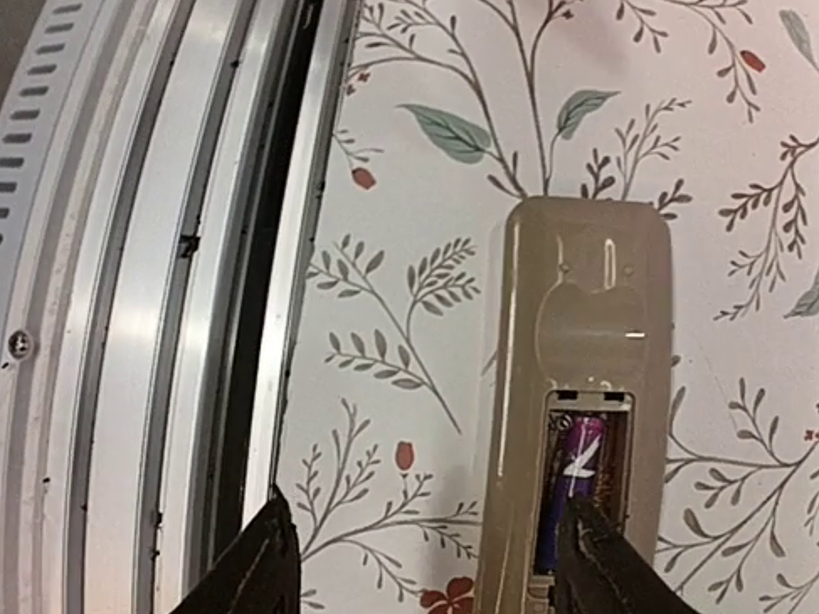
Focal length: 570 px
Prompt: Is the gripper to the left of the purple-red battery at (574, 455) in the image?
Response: yep

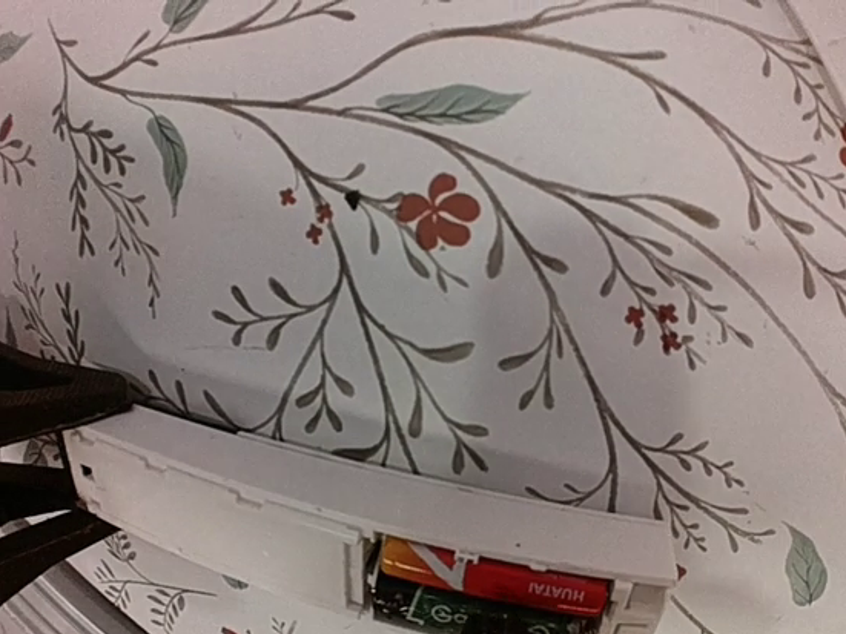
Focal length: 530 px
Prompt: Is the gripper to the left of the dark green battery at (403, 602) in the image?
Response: nope

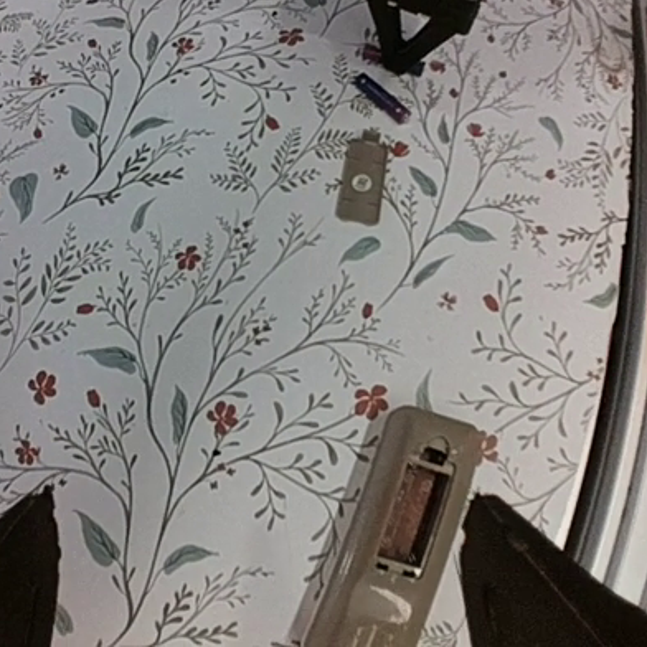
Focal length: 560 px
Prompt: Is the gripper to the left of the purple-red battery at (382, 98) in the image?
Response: yep

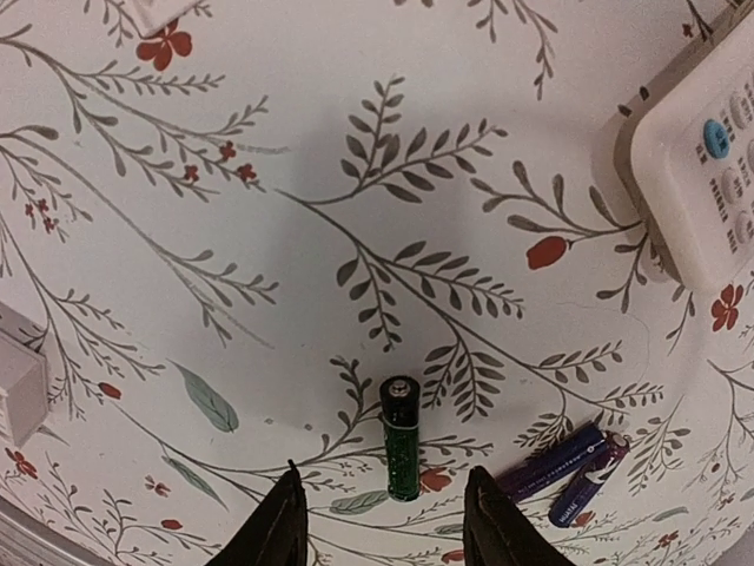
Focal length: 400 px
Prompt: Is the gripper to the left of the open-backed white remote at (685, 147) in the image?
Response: yep

